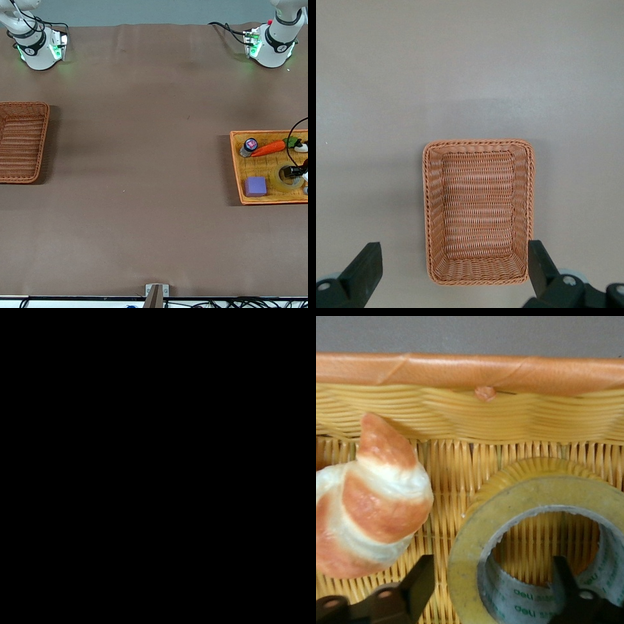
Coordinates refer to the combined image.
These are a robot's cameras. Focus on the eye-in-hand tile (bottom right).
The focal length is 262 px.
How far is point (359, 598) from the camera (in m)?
0.19
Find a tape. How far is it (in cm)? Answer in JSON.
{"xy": [561, 498], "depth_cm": 12.1}
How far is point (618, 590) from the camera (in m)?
0.15
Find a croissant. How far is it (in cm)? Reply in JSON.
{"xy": [366, 502], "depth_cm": 12.3}
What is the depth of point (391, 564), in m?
0.15
